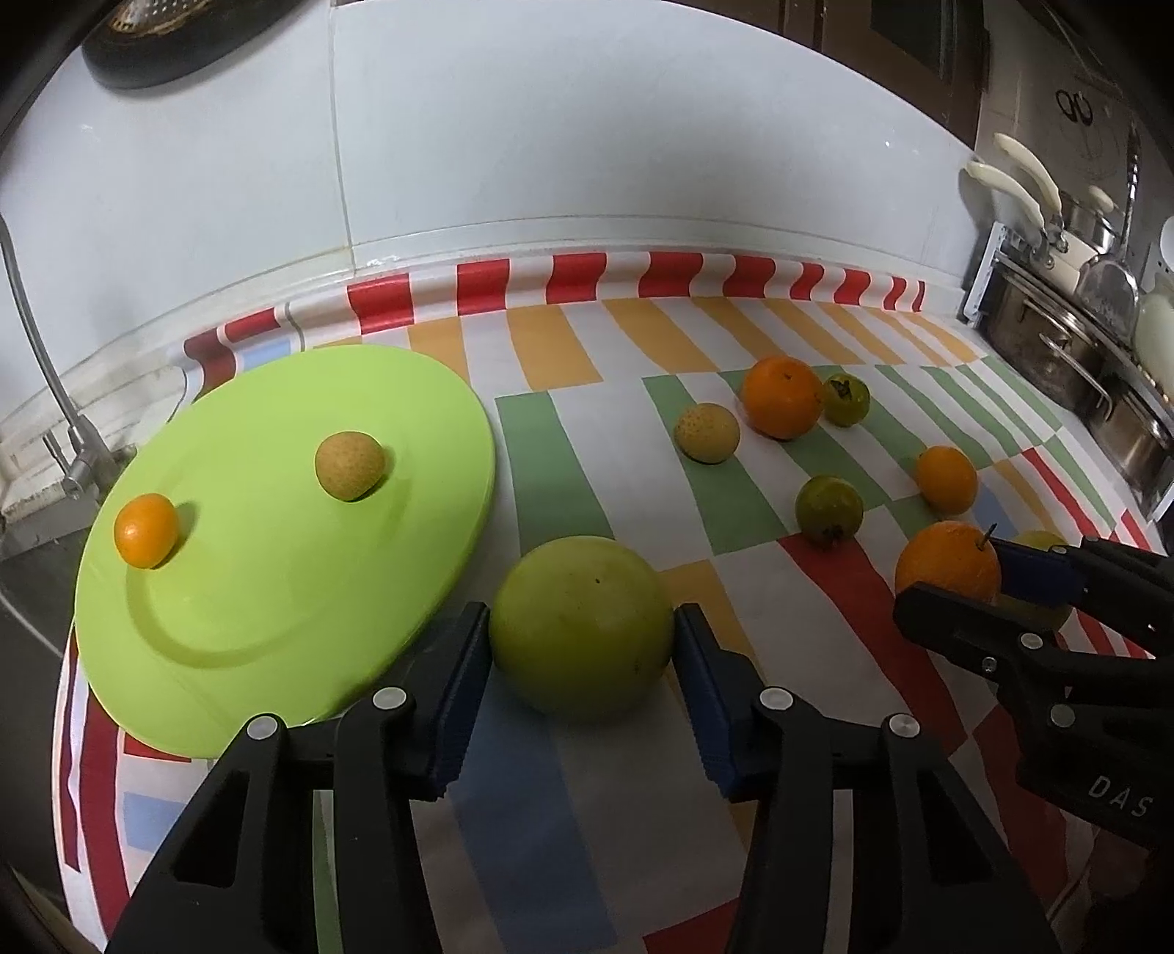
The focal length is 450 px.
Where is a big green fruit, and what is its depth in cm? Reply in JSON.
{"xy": [580, 621], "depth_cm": 9.6}
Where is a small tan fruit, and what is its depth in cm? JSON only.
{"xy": [348, 461], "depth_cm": 15.4}
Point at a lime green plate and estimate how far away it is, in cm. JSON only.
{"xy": [287, 594], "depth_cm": 13.4}
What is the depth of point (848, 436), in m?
0.215
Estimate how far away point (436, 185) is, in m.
0.234
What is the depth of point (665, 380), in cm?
23.7
